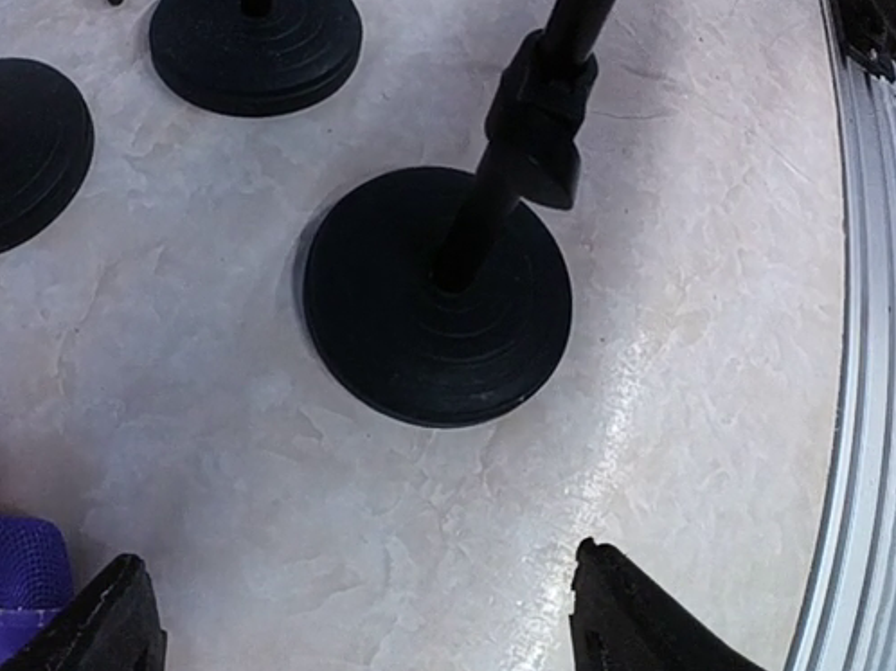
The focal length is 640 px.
Input: For someone behind the camera facing the same way, is the microphone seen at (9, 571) on their right-hand side?
Output: No.
Input: Which side of the gripper, from the camera's view, would an incorrect description put the microphone on, right or left?
Output: Right.
